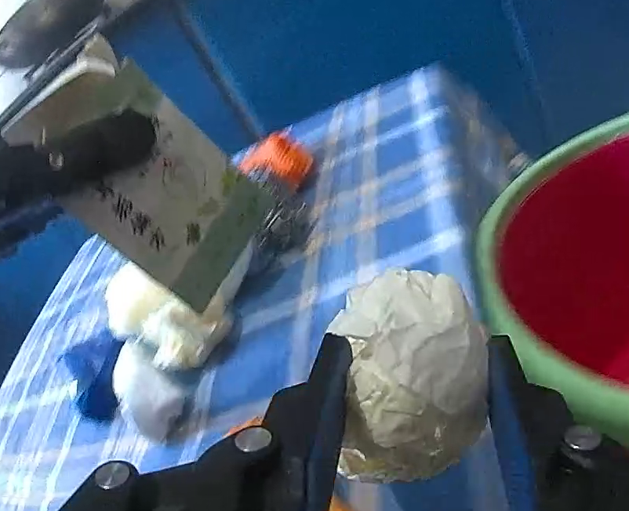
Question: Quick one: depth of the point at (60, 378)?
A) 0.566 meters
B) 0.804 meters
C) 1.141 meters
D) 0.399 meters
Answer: D

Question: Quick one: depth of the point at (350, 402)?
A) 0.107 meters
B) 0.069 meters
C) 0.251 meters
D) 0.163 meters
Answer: A

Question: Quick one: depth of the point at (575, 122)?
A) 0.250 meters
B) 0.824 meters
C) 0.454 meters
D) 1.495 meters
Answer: B

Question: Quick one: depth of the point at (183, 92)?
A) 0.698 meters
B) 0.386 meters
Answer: A

